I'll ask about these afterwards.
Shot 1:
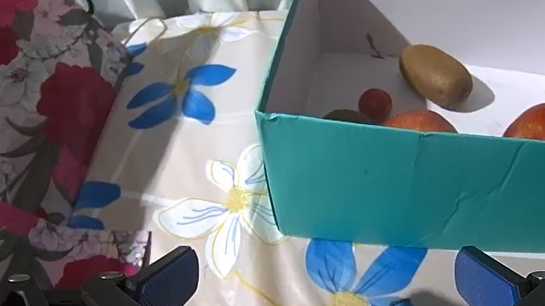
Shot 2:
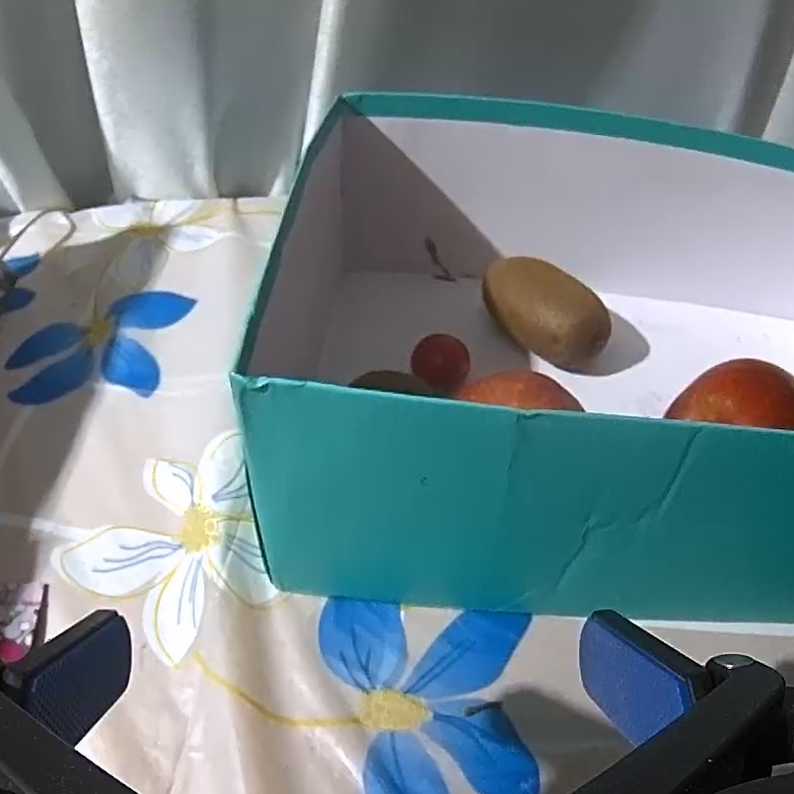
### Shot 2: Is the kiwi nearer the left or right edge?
right

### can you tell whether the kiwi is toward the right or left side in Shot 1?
right

